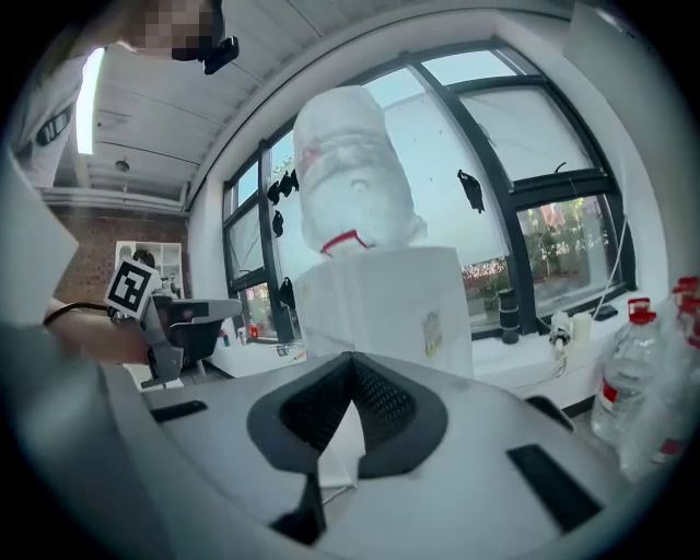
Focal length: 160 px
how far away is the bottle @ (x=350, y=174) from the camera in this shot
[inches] Somewhere near 10.6 inches.
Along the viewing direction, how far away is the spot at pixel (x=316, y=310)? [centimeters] It's about 26.7 centimeters away.
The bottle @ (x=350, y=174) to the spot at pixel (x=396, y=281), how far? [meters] ~0.207 meters
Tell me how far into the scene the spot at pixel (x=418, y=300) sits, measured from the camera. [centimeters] Looks like 22.4 centimeters.
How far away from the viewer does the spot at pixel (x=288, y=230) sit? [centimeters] Looks like 138.1 centimeters.
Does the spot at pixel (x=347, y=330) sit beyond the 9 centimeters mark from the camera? yes
